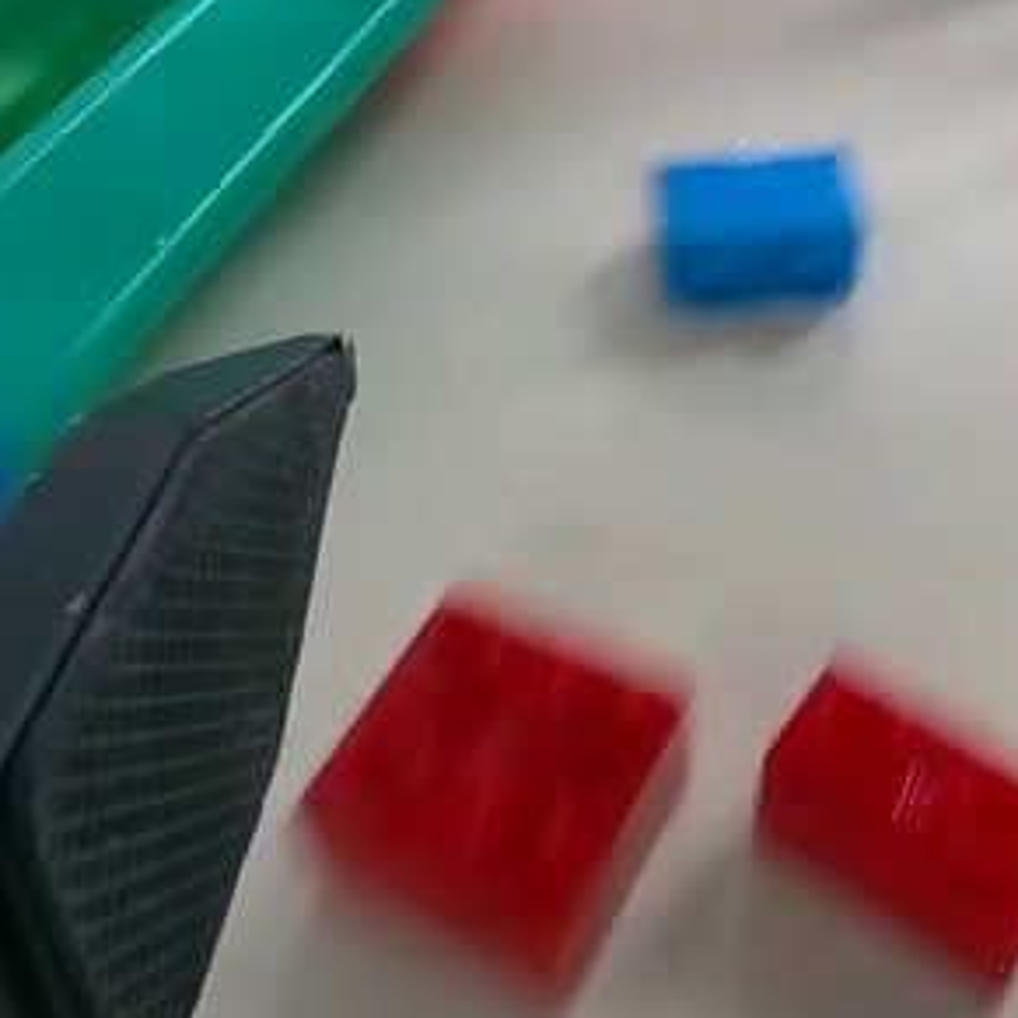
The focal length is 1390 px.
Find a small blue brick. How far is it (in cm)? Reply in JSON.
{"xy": [760, 229], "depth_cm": 22.3}
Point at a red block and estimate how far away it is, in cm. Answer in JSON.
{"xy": [907, 809], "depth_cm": 15.3}
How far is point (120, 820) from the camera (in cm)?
6.3
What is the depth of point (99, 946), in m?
0.062
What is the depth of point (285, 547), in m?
0.087
